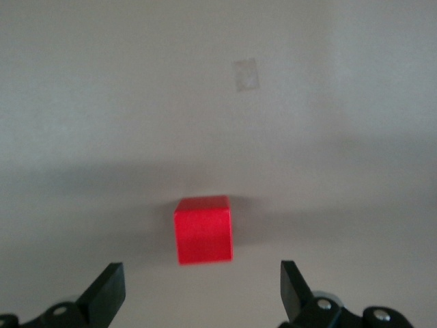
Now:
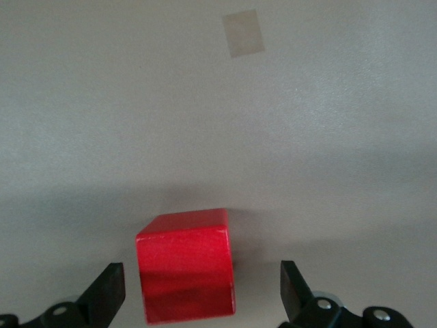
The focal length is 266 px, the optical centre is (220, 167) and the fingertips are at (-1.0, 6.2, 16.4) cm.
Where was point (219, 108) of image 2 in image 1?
[225, 126]
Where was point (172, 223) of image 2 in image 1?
[194, 204]
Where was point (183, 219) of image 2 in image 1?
[200, 202]
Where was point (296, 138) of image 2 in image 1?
[279, 149]
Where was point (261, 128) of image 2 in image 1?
[255, 141]
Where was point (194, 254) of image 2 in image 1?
[209, 224]
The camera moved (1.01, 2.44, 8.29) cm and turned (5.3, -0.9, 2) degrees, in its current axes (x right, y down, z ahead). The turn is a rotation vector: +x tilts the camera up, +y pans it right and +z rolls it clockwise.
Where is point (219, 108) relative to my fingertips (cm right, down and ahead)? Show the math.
Match in image 1: (225, 126)
Lens distortion: small
Without the rotation = (225, 126) rotated by (-5.3, 0.9, -2) degrees = (228, 151)
Shift in y = 151 − 108 = 43 px
Pixels from centre = 151 − 167 = -16 px
Depth = (focal length × move down − pixels from centre × move ahead) ÷ shift = (266 × 2.44 − (-16) × 8.29) ÷ 43 = (649.04 − (-132.64)) ÷ 43 = 781.68 ÷ 43 = 18.2 cm
Right of the camera = (x − centre x) × depth ÷ focal length = (219 − 220) × 18.2 ÷ 266 = -0.1 cm
Down from the camera = (y − centre y) × depth ÷ focal length = (108 − 167) × 18.2 ÷ 266 = -4.0 cm
From the fingertips = (right, down, depth) − fingertips = (-0.1, -4.0, 18.2) − (-1.0, 6.2, 16.4) = (0.9, -10.2, 1.8) cm
Between the fingers? no
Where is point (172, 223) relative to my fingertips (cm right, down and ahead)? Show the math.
Match in image 1: (194, 204)
Lens distortion: small
Without the rotation = (194, 204) rotated by (-5.3, 0.9, -2) degrees = (200, 230)
Shift in x = 200 − 172 = 28 px
Pixels from centre = 200 − 220 = -20 px
Depth = (focal length × move right − pixels from centre × move ahead) ÷ shift = (266 × 1.01 − (-20) × 8.29) ÷ 28 = (268.66 − (-165.8)) ÷ 28 = 434.46 ÷ 28 = 15.5 cm
Right of the camera = (x − centre x) × depth ÷ focal length = (172 − 220) × 15.5 ÷ 266 = -2.8 cm
Down from the camera = (y − centre y) × depth ÷ focal length = (223 − 167) × 15.5 ÷ 266 = 3.3 cm
From the fingertips = (right, down, depth) − fingertips = (-2.8, 3.3, 15.5) − (-1.0, 6.2, 16.4) = (-1.8, -2.9, -0.9) cm
Between the fingers? no
